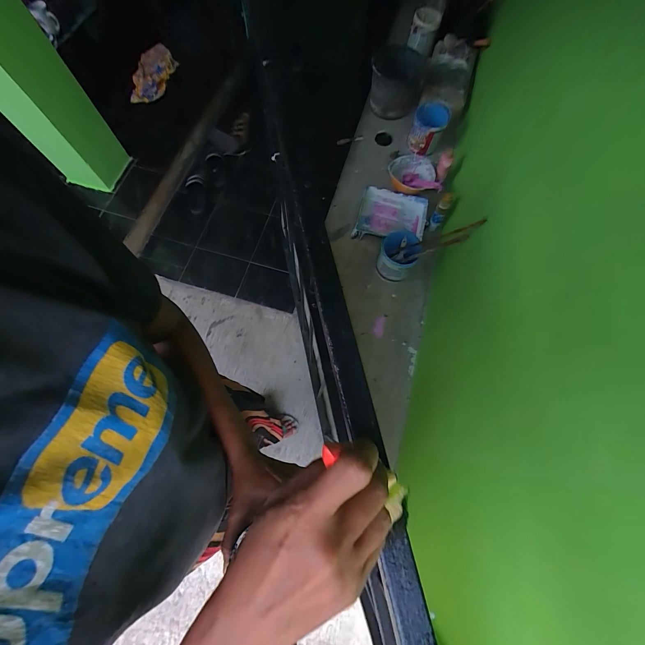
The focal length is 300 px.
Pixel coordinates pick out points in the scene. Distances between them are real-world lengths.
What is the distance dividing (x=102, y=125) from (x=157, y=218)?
434mm

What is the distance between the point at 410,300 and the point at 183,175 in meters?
1.368

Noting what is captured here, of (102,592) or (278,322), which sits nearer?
(102,592)

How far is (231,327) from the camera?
143.3cm

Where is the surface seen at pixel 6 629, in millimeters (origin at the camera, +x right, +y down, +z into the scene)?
(-156, 152, 148)

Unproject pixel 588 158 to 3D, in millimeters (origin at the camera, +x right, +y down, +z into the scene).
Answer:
(1116, -687, 1251)

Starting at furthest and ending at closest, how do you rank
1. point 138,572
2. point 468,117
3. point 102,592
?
point 468,117 → point 138,572 → point 102,592

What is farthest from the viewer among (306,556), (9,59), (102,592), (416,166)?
(416,166)

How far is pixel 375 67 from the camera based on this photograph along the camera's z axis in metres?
1.896

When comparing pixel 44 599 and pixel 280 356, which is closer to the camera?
pixel 44 599

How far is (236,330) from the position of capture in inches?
56.01

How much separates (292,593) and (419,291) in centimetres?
140.4

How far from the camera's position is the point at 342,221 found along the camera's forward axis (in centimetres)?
156.3

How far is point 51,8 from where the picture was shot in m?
1.500

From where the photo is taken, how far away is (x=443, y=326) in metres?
1.398

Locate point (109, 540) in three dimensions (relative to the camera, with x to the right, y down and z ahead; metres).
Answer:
(-0.143, 0.146, 0.201)

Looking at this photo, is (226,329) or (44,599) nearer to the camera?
(44,599)

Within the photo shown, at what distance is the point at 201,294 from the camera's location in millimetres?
1461

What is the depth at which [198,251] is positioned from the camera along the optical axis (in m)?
1.551

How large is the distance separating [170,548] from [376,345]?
1.255 m

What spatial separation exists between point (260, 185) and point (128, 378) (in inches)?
58.04

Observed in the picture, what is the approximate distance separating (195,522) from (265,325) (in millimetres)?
1149

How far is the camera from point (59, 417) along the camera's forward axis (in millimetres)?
169
